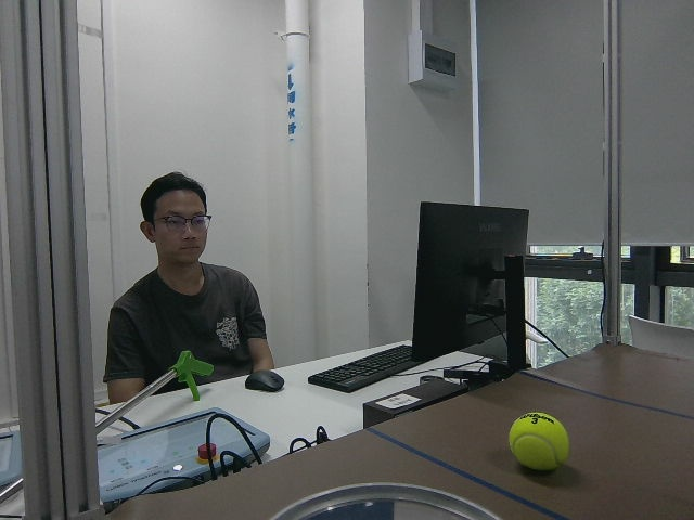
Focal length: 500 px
Find the distance between pixel [126, 129] and the camera. Reply in plain English. -> It's 2.30 metres away.
So how far away from us is pixel [468, 30] in this picture? Reply in plain English. -> The camera is 2.87 metres from pixel [468, 30].
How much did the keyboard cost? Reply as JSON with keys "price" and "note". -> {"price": null, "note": "can't tell the price from the photo"}
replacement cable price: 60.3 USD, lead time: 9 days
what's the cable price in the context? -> 60.3 USD
Tell me which of pixel [292, 256] and pixel [484, 256] is more distant from the lens. Reply in plain English. -> That would be pixel [292, 256].
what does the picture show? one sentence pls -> It shows someone seated at a computer desk in an office or lab, with a tennis ball on a brown surface in the foreground.
Please verify whether the lens is less than 0.7 metres from the operator near [189, 304]. -> Nope.
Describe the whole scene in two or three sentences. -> A person in glasses and a dark t-shirt sits at a white desk with a monitor, keyboard and mouse. In front is a brown surface with blue lines and a yellow-green tennis ball on it, and a light blue control panel with a red button is at the lower left. Behind are pale walls, a white vertical pipe and windows with grey blinds.
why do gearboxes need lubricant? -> It reduces friction and wear between the gear teeth and helps carry heat away.
